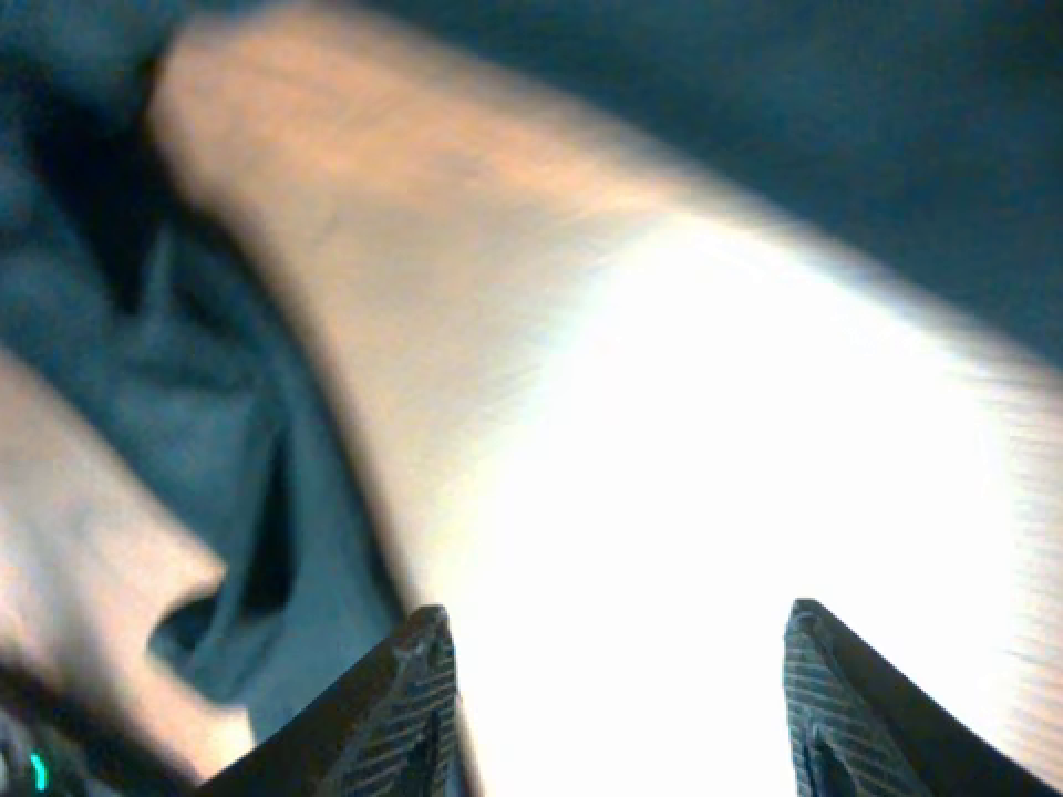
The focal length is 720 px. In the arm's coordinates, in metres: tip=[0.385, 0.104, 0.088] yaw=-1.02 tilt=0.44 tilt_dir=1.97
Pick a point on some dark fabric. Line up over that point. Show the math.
Dark fabric: pixel (100, 277)
Where the gripper would land: (786, 408)
Offset right in the picture ≈ -0.261 m
Offset up in the picture ≈ 0.011 m
Picture right, in the arm's axes = (cos(yaw), sin(yaw)) = (cos(-1.02), sin(-1.02)) = (0.523, -0.852)
Picture up, in the arm's axes = (-sin(yaw), cos(yaw)) = (0.852, 0.523)
Move = offset right × picture right + offset up × picture up = -0.261 × (0.523, -0.852) + 0.011 × (0.852, 0.523) = (-0.127, 0.228) m
Goal = tip + move = (0.385, 0.104) + (-0.127, 0.228) = (0.258, 0.332) m
Distance to move = √((-0.127)² + 0.228²) = 0.261 m
Already lined up (within 0.02 m)? 0.261 ≥ 0.02, so no
